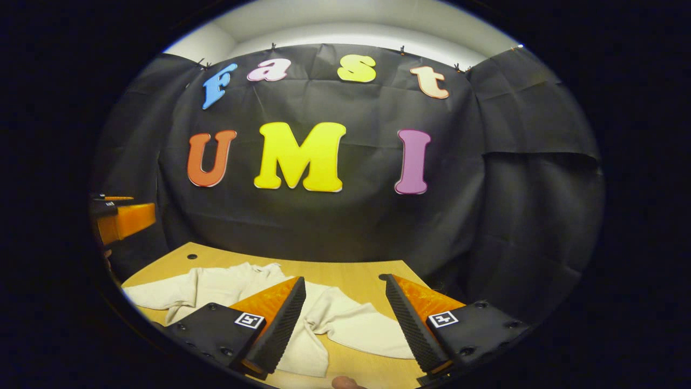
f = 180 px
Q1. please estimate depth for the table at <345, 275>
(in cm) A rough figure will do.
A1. 61

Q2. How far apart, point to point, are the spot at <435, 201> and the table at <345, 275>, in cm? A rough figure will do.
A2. 53

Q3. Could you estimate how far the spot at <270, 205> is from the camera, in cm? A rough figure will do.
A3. 66

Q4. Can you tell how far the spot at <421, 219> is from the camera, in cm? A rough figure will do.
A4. 73

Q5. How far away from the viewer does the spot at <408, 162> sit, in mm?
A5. 687

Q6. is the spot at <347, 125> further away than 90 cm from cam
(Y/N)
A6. N

